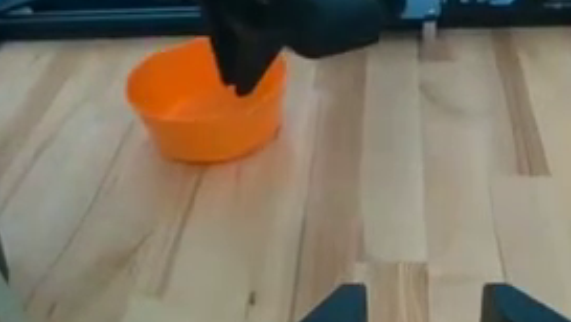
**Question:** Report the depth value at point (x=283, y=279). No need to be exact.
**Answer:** 16 in

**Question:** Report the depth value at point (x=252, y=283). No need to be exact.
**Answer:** 16 in

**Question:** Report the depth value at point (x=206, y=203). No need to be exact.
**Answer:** 19 in

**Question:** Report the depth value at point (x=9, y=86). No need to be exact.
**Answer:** 25 in

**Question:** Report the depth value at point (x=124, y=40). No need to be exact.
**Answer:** 27 in

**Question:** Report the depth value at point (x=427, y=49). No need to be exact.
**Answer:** 24 in

